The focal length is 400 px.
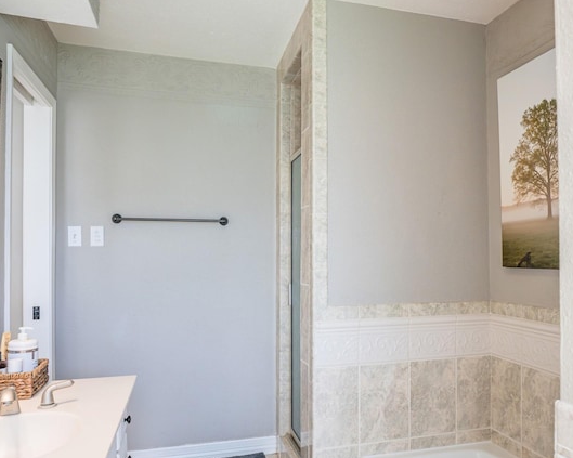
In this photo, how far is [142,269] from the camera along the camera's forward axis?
2.34m

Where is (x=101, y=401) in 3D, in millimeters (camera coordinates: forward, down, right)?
(1300, 582, -626)

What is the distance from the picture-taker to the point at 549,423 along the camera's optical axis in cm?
166

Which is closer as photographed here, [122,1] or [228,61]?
[122,1]

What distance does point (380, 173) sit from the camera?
193cm

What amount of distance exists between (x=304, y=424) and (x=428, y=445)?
1.99ft

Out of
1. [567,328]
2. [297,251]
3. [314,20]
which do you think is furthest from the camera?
[297,251]

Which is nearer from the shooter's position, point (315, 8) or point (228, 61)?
point (315, 8)

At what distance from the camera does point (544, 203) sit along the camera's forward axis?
1.75 metres

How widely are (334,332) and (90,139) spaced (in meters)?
1.75

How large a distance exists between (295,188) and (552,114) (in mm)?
1276

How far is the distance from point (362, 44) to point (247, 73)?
2.93 ft

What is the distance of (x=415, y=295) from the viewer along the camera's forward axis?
6.39 ft

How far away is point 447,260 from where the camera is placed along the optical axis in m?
2.01

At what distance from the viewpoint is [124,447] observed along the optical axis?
4.47 feet

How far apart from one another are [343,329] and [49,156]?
1786mm

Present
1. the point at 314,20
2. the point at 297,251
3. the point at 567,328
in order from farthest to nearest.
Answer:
1. the point at 297,251
2. the point at 314,20
3. the point at 567,328

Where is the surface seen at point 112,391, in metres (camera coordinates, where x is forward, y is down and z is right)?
(1.40, 0.59, -0.63)

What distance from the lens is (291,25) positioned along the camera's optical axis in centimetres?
214

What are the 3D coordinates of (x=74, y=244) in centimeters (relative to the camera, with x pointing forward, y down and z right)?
(224, 9, -122)

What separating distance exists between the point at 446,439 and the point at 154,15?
8.44ft

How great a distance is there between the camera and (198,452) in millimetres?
2350

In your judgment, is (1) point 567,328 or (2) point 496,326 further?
(2) point 496,326
